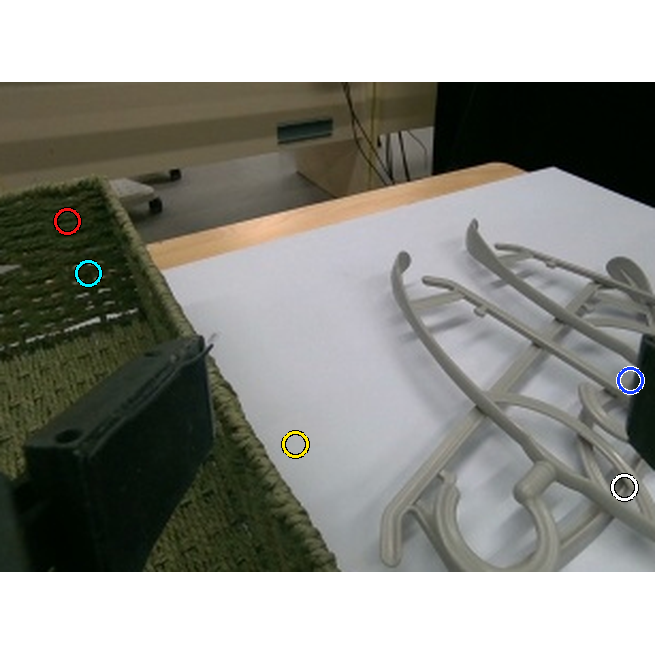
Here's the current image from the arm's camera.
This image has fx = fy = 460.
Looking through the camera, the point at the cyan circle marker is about 36 cm away.
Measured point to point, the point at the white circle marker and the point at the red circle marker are 39 cm apart.
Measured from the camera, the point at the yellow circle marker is 29 cm away.
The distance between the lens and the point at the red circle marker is 33 cm.
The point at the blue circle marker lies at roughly 33 cm from the camera.
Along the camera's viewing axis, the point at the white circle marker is 25 cm out.
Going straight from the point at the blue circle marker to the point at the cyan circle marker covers 41 cm.
